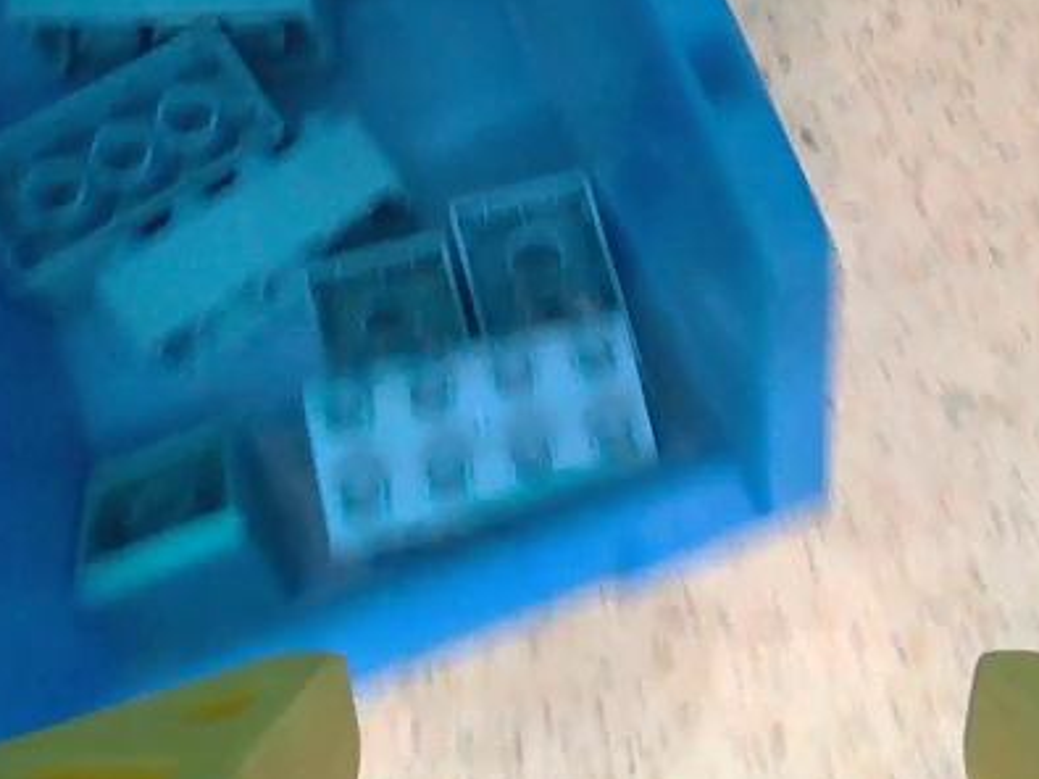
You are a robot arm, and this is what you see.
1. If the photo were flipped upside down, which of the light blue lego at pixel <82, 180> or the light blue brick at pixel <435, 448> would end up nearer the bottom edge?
the light blue lego
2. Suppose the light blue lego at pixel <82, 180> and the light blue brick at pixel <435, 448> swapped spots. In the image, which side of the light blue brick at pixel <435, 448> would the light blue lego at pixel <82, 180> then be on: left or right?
right
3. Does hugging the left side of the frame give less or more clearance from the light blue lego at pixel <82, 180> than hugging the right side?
less
